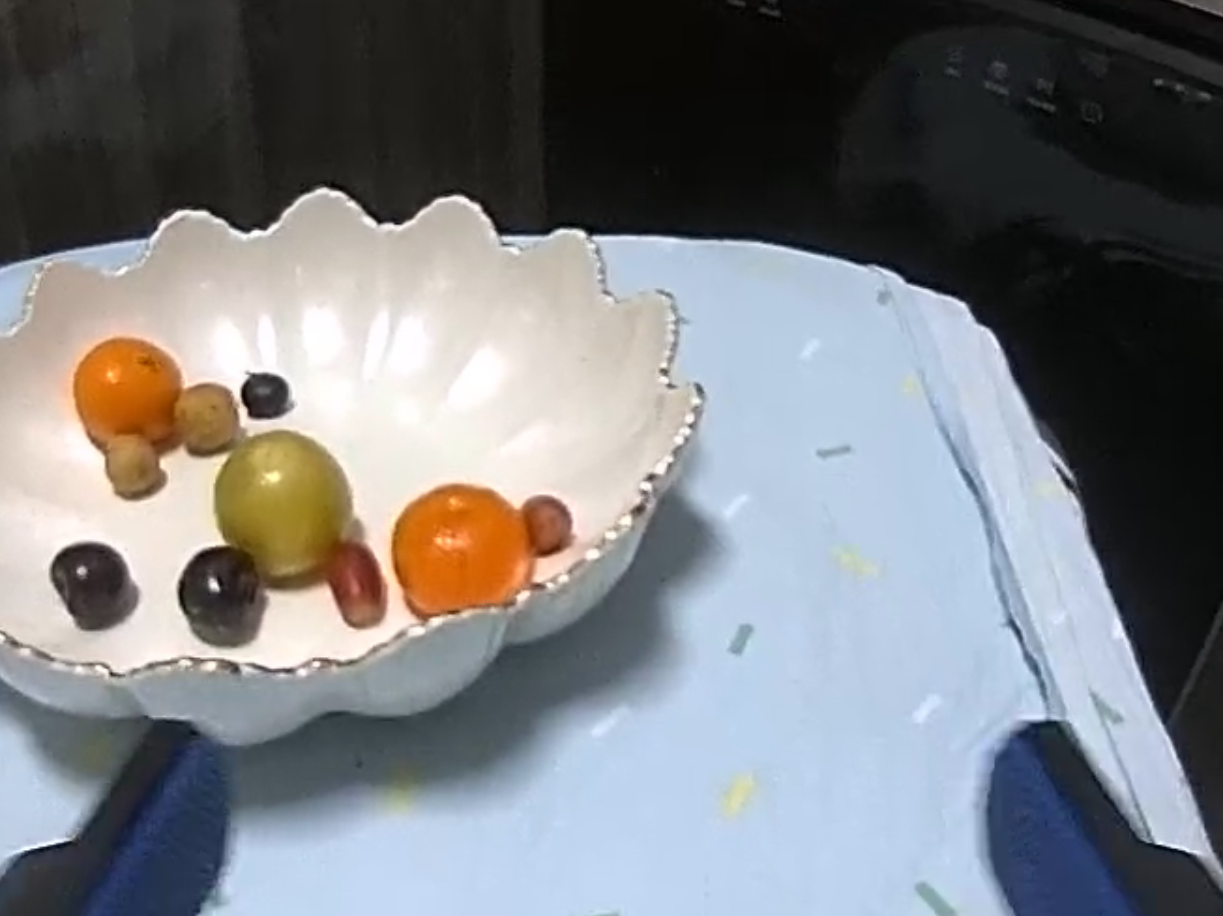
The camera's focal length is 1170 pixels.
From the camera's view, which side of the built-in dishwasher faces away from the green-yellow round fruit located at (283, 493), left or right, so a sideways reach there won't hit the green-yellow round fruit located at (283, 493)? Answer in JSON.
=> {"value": "right"}
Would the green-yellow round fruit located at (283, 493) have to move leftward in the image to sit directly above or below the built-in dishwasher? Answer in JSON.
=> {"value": "no"}
